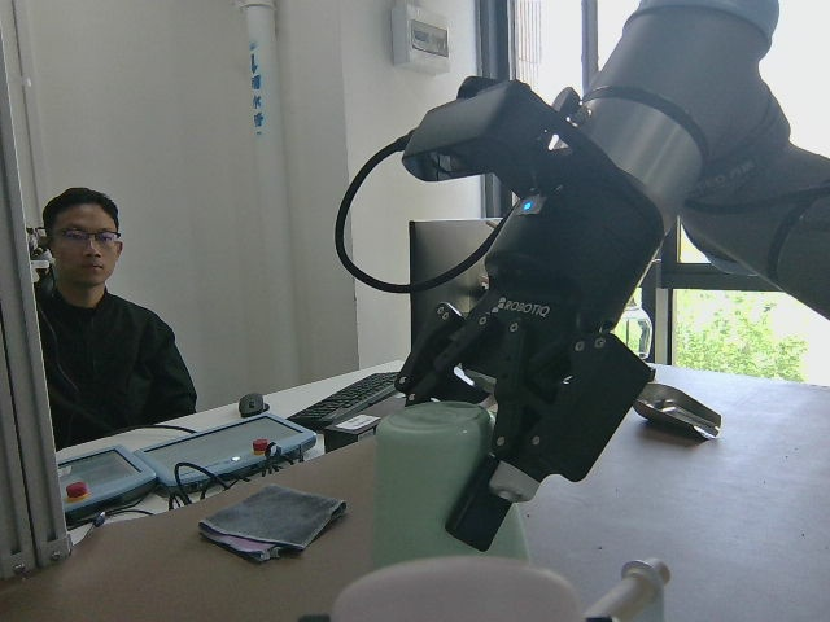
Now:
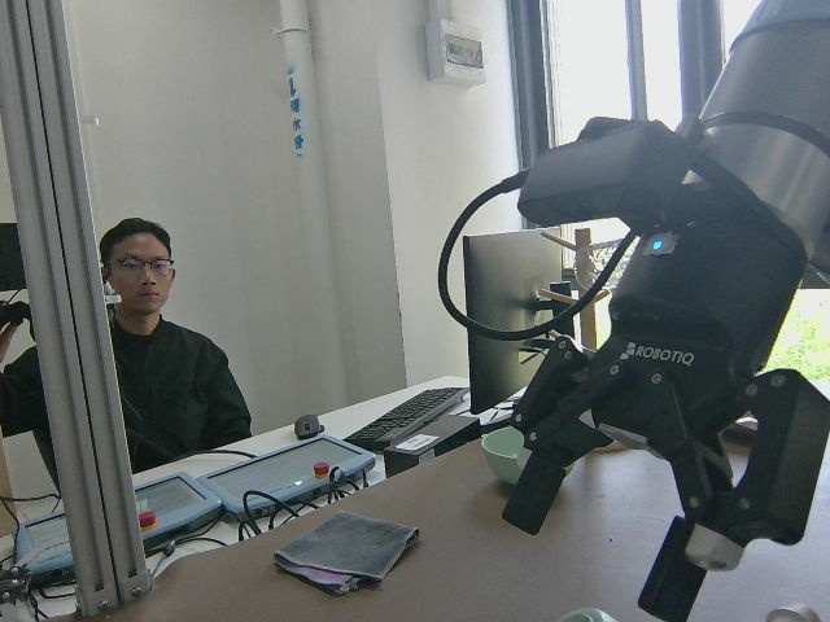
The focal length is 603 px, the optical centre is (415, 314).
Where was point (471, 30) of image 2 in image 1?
[437, 18]
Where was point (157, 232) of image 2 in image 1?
[104, 203]
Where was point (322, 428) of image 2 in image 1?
[267, 407]
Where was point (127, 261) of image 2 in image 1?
[71, 231]
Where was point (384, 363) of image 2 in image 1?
[337, 347]
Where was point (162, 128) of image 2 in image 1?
[117, 97]
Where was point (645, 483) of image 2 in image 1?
hidden
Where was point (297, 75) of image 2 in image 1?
[259, 51]
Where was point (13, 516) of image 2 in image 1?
out of view
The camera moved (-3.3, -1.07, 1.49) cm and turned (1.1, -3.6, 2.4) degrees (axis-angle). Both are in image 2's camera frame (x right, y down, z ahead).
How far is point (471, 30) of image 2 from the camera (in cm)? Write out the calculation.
In image 1: (437, 18)
Lens distortion: small
Corrected for the turn = (437, 18) rotated by (-1.1, 3.6, -2.4) degrees = (463, 30)
Shift in x = 463 − 471 = -8 px, too small to triangulate
Depth by eye ≈ 265.6 cm
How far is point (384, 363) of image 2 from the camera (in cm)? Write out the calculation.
In image 1: (337, 347)
Lens distortion: small
Corrected for the turn = (337, 347) rotated by (-1.1, 3.6, -2.4) degrees = (377, 361)
Shift in x = 377 − 384 = -7 px, too small to triangulate
Depth by eye ≈ 263.5 cm
